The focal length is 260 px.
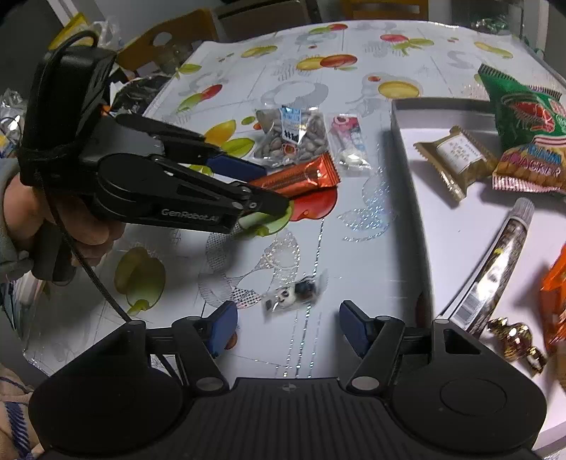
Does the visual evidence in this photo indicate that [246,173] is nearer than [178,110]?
Yes

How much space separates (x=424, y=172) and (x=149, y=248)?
28.3cm

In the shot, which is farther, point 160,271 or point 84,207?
point 160,271

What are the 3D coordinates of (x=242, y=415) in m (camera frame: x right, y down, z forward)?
(-0.009, 0.034, 0.044)

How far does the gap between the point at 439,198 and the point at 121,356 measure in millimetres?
229

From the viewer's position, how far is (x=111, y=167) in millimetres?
113

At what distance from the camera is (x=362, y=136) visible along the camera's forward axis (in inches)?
9.85

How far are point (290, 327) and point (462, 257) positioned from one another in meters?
0.138

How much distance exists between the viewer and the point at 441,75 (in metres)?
0.278

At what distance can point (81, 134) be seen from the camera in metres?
0.111

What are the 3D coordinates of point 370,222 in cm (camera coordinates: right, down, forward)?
(6.5, -1.6, 20.3)

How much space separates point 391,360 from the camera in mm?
65

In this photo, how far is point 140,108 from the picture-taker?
1.412 feet

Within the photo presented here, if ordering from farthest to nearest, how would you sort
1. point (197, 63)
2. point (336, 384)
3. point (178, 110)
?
point (197, 63) → point (178, 110) → point (336, 384)

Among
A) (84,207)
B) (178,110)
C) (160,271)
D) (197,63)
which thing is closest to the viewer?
(84,207)

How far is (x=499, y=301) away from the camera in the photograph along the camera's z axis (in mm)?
141

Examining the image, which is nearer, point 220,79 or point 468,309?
point 468,309

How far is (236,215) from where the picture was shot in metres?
0.158

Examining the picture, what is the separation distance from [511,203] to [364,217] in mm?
140

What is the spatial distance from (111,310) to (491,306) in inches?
13.45

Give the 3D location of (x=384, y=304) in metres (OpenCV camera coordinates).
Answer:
(0.066, 0.042, 0.170)

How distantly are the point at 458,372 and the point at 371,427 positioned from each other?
2.9 cm

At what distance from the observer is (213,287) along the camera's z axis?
8.37 inches
